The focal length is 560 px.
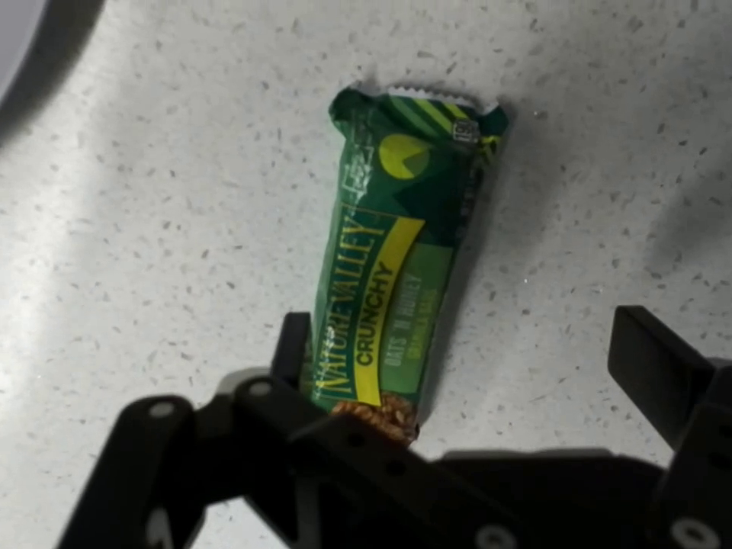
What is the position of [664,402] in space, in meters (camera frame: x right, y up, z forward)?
(0.070, -0.030, 0.132)

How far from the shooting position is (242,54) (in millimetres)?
163

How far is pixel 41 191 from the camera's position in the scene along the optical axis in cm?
17.9

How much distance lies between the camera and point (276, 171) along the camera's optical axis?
0.583ft

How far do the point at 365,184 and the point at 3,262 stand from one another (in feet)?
0.426

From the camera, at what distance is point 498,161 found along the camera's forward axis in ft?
0.583

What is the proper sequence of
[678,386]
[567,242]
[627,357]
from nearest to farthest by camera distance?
1. [678,386]
2. [627,357]
3. [567,242]

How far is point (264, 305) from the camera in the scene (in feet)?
0.646

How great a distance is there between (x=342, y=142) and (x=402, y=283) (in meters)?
0.048

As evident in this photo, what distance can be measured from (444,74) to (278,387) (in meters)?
0.107

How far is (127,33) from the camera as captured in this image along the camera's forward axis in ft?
0.526

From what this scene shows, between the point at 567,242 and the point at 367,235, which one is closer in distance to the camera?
the point at 367,235

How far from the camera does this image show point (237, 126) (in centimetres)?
17.2

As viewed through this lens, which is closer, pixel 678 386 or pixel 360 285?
pixel 678 386

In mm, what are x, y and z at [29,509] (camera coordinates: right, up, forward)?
(-142, -99, 233)

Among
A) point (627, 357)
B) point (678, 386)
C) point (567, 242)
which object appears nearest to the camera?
point (678, 386)

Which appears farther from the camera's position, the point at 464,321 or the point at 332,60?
the point at 464,321

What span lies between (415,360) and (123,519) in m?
0.111

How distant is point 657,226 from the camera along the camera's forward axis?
18.7 cm

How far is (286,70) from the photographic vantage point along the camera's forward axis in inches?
6.51

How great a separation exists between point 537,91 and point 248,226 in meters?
0.101

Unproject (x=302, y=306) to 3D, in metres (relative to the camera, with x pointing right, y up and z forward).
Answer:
(-0.023, -0.011, 0.197)

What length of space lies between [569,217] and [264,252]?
103 mm
